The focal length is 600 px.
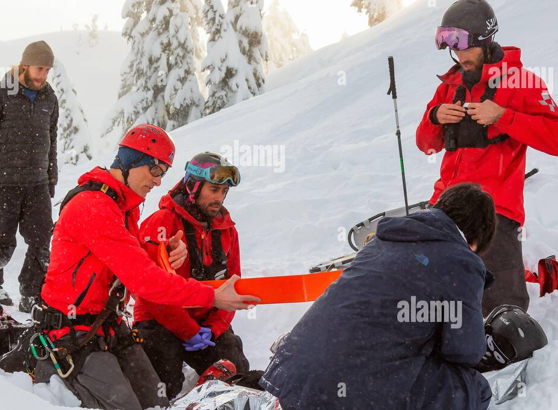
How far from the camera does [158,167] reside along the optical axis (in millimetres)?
3660

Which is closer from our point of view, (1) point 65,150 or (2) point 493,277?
(2) point 493,277

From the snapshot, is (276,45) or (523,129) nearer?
(523,129)

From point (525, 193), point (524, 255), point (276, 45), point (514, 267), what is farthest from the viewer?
point (276, 45)

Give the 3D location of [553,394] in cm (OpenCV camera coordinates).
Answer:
(129, 89, 291)

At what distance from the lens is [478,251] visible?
279cm

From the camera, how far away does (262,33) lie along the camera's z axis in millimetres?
24129

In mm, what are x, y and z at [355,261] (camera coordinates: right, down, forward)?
(330, 245, 2627)

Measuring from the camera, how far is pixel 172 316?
4.34 m

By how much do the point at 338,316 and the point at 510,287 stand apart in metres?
1.80

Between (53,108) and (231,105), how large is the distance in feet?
55.9

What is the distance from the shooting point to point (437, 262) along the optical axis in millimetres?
2450

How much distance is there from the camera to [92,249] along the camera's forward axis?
3418 mm

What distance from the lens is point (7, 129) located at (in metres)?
5.57

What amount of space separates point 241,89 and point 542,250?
18468 mm

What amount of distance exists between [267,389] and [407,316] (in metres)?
0.72

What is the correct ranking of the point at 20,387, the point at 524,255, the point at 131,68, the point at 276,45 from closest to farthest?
1. the point at 20,387
2. the point at 524,255
3. the point at 131,68
4. the point at 276,45

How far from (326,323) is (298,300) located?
4.34 ft

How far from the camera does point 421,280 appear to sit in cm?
242

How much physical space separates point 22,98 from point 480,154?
4.13 m

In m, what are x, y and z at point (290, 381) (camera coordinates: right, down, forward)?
(0.05, 0.74, 2.54)

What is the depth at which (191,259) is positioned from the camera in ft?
14.7

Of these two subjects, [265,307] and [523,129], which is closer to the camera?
[523,129]
